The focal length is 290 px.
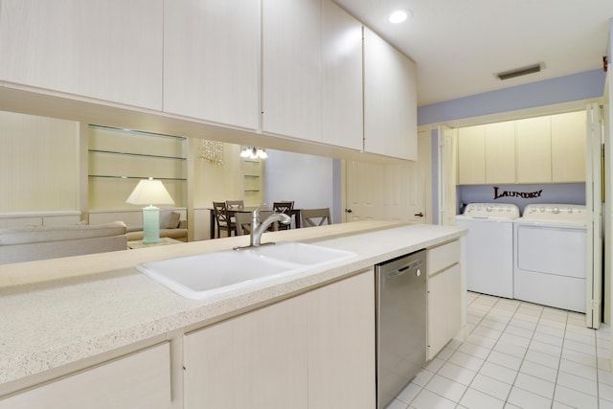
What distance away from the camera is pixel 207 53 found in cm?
123

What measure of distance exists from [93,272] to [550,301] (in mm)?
3966

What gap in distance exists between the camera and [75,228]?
2066mm

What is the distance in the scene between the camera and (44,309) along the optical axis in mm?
762

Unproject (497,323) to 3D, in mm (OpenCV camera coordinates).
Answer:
(1787, 1111, 2734)

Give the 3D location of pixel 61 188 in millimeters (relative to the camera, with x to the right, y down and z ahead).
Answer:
(-3626, -241, 4332)

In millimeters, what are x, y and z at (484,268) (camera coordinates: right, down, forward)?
(2120, 766, 3488)

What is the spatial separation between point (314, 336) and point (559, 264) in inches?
125

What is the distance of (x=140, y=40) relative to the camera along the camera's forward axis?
3.43ft

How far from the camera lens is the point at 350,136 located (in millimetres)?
1949

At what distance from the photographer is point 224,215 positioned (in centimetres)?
508

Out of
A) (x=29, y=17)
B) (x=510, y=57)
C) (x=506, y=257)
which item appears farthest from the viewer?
(x=506, y=257)

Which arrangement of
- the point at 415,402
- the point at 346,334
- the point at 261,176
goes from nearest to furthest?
the point at 346,334 → the point at 415,402 → the point at 261,176

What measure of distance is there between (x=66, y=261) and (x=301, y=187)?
450cm

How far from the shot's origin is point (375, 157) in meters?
2.37

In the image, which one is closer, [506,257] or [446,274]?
[446,274]

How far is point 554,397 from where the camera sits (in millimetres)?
1723

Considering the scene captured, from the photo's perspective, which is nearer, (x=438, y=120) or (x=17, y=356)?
(x=17, y=356)

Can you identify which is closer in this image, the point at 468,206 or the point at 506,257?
the point at 506,257

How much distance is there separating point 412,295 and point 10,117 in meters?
5.37

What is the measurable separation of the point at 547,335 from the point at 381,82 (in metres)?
2.53

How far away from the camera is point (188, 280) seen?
1.28 m

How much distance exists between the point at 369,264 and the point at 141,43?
1275 mm
